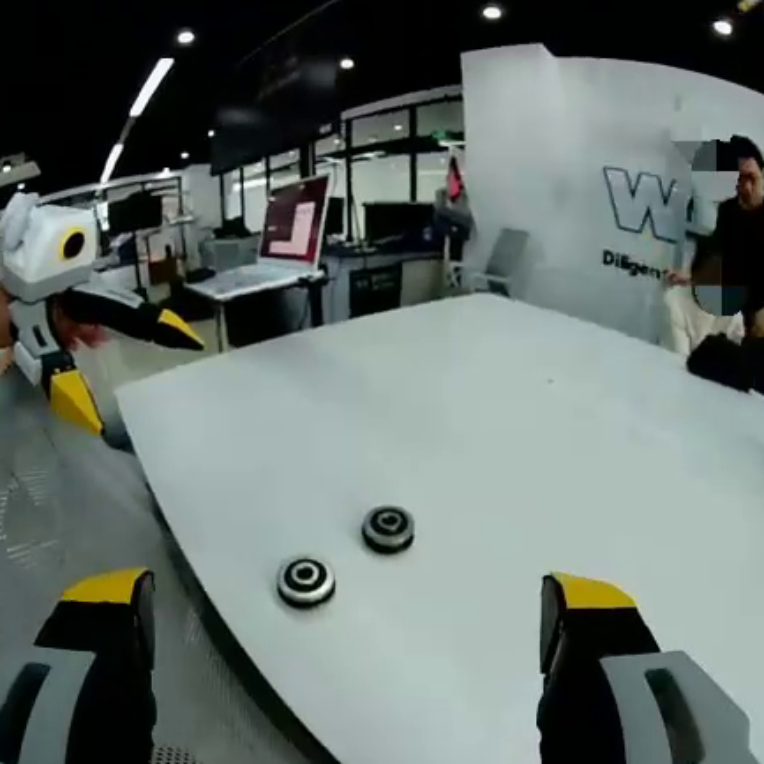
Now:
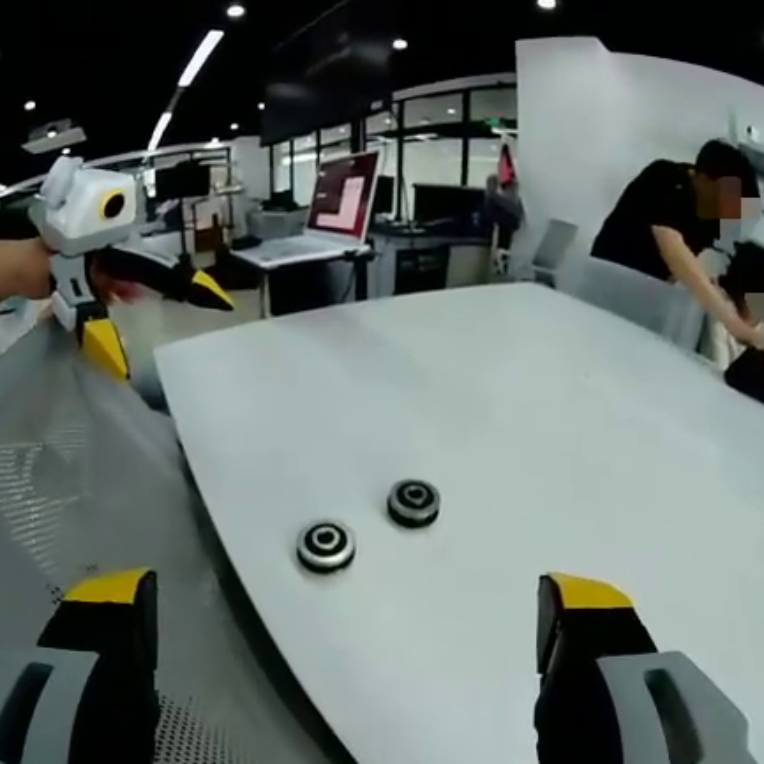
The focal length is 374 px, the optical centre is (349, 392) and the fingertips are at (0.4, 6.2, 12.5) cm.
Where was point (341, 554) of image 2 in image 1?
[321, 589]
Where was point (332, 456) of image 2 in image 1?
[302, 488]
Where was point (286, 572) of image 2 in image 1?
[268, 609]
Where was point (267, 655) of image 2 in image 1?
[257, 691]
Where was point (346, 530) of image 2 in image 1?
[325, 564]
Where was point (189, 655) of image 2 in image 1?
[178, 691]
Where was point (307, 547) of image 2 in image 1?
[287, 584]
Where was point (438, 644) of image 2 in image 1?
[428, 668]
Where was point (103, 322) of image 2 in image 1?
[70, 374]
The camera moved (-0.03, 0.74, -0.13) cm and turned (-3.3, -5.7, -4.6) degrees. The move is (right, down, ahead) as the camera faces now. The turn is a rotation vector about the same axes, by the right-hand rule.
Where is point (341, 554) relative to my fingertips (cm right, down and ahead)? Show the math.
In image 1: (321, 589)
Lens distortion: too large to triangulate
Depth by eye ~ 24.4 cm
Right of the camera ~ -0.5 cm
Down from the camera ~ 11.4 cm
Offset = (right, down, depth) - fingertips = (-0.5, 11.4, 24.4) - (0.4, 6.2, 12.5) = (-0.9, 5.2, 11.9) cm
Would the fingertips close on that exact spot? no
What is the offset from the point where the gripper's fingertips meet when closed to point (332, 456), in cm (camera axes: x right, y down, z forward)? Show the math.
In image 1: (302, 488)
Lens distortion: small
With the camera's turn undone = (302, 488) rotated by (3.3, 5.7, 4.6) degrees = (333, 462)
Shift in y = 462 - 456 = 6 px, too small to triangulate
Depth by eye ~ 36.2 cm
Right of the camera = (x - centre x) * depth / focal length = (332 - 349) * 36.2 / 374 = -1.6 cm
Down from the camera = (y - centre y) * depth / focal length = (456 - 392) * 36.2 / 374 = 6.2 cm
Offset = (right, down, depth) - fingertips = (-1.6, 6.2, 36.2) - (0.4, 6.2, 12.5) = (-2.0, 0.0, 23.7) cm
Would the fingertips close on that exact spot? no
